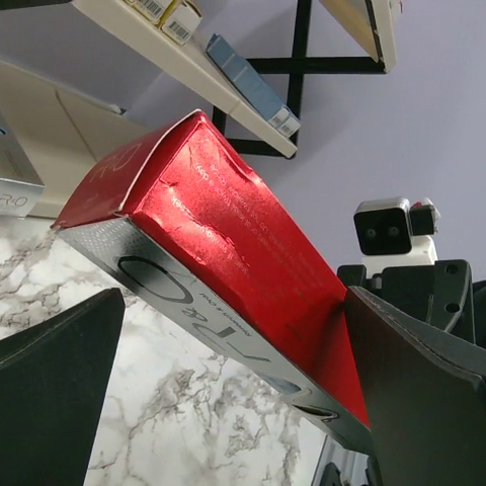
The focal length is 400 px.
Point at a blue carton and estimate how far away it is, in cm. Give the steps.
Location: (238, 70)
Edge pixels: (210, 39), (294, 133)
Span in the image = sqrt((294 - 210)**2 + (133 - 39)**2) = 126 px
Actual span ~ 19.3 cm
Depth = focal length * actual span / span in the image = 400 * 19.3 / 126 = 61.3 cm
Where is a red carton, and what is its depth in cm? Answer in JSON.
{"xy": [172, 215], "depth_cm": 9.6}
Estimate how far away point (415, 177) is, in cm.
69.5
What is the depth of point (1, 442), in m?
0.077
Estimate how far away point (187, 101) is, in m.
0.816
